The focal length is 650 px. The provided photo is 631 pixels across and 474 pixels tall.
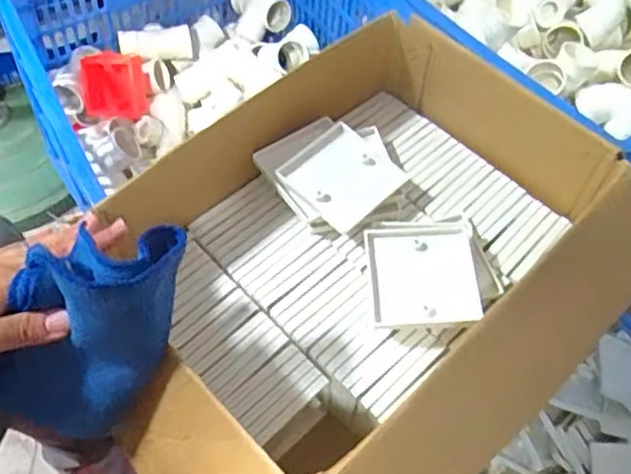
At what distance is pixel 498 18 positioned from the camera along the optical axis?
34.65 inches

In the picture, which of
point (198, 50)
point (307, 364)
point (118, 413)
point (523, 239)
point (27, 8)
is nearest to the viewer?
point (118, 413)

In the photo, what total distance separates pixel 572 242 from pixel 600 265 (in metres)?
0.035

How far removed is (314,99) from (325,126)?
0.026 meters

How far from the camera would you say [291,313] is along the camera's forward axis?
1.768 feet

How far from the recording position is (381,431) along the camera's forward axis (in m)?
0.398

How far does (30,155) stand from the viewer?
1123 mm

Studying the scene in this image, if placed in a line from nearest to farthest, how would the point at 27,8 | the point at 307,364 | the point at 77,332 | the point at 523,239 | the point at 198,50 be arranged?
the point at 77,332
the point at 307,364
the point at 523,239
the point at 27,8
the point at 198,50

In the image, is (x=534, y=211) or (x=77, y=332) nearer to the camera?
(x=77, y=332)

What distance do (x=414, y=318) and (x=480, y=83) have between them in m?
0.229

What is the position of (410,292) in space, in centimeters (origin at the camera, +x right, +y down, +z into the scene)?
(7.4, 4.3, 51.1)

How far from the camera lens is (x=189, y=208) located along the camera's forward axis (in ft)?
1.851

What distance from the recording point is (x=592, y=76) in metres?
0.861

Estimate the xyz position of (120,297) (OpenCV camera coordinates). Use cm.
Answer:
(-11.2, 3.5, 37.5)

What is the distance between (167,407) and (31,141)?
0.880 m

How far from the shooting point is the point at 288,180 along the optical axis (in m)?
0.565

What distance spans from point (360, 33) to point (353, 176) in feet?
0.419

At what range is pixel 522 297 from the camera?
440mm

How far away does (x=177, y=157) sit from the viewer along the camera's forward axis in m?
0.518

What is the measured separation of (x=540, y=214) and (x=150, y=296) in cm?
36.5

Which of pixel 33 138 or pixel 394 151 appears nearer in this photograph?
pixel 394 151

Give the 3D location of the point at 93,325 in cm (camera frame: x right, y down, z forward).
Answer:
(-13.4, 5.3, 39.3)
